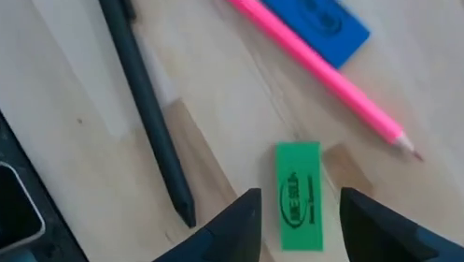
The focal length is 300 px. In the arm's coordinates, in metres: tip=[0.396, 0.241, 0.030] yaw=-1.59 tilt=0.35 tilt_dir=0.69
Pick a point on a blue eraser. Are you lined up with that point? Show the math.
Blue eraser: at (312, 19)
Where the gripper would land: (313, 184)
Error right in the image ≈ -0.001 m
Error up in the image ≈ 0.070 m
Image right, in the arm's axes = (cos(yaw), sin(yaw)) = (cos(-1.59), sin(-1.59)) = (-0.019, -1.000)
Image up, in the arm's axes = (-sin(yaw), cos(yaw)) = (1.000, -0.019)
Move = error right × image right + error up × image up = -0.001 × (-0.019, -1.000) + 0.070 × (1.000, -0.019) = (0.070, 0.000) m
New position = tip + move = (0.396, 0.241) + (0.070, 0.000) = (0.466, 0.241) m
Distance to move = √(0.070² + 0.000²) = 0.070 m
Lined up (within 0.02 m)? 0.070 ≥ 0.02, so no
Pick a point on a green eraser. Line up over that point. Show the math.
Green eraser: at (299, 197)
Where the gripper would land: (313, 184)
Error right in the image ≈ -0.007 m
Error up in the image ≈ -0.007 m
Image right, in the arm's axes = (cos(yaw), sin(yaw)) = (cos(-1.59), sin(-1.59)) = (-0.019, -1.000)
Image up, in the arm's axes = (-sin(yaw), cos(yaw)) = (1.000, -0.019)
Move = error right × image right + error up × image up = -0.007 × (-0.019, -1.000) + (-0.007) × (1.000, -0.019) = (-0.007, 0.007) m
New position = tip + move = (0.396, 0.241) + (-0.007, 0.007) = (0.389, 0.248) m
Distance to move = √((-0.007)² + 0.007²) = 0.010 m
Lined up before moving (within 0.02 m)? 0.010 < 0.02, so yes
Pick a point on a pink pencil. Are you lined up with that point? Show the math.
Pink pencil: at (312, 63)
Where the gripper would land: (313, 184)
Error right in the image ≈ -0.001 m
Error up in the image ≈ 0.052 m
Image right, in the arm's axes = (cos(yaw), sin(yaw)) = (cos(-1.59), sin(-1.59)) = (-0.019, -1.000)
Image up, in the arm's axes = (-sin(yaw), cos(yaw)) = (1.000, -0.019)
Move = error right × image right + error up × image up = -0.001 × (-0.019, -1.000) + 0.052 × (1.000, -0.019) = (0.052, 0.000) m
New position = tip + move = (0.396, 0.241) + (0.052, 0.000) = (0.448, 0.241) m
Distance to move = √(0.052² + 0.000²) = 0.052 m
Lined up (within 0.02 m)? 0.052 ≥ 0.02, so no
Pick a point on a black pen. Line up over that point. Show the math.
Black pen: at (144, 101)
Where the gripper would land: (313, 184)
Error right in the image ≈ -0.080 m
Error up in the image ≈ 0.037 m
Image right, in the arm's axes = (cos(yaw), sin(yaw)) = (cos(-1.59), sin(-1.59)) = (-0.019, -1.000)
Image up, in the arm's axes = (-sin(yaw), cos(yaw)) = (1.000, -0.019)
Move = error right × image right + error up × image up = -0.080 × (-0.019, -1.000) + 0.037 × (1.000, -0.019) = (0.039, 0.079) m
New position = tip + move = (0.396, 0.241) + (0.039, 0.079) = (0.435, 0.320) m
Distance to move = √(0.039² + 0.079²) = 0.088 m
Lined up before moving (within 0.02 m)? 0.088 ≥ 0.02, so no
